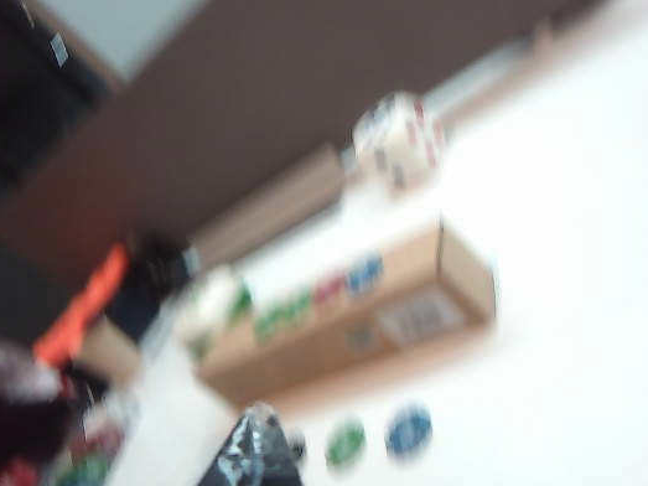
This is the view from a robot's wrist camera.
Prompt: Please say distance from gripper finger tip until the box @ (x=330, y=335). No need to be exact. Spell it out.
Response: Fifteen inches

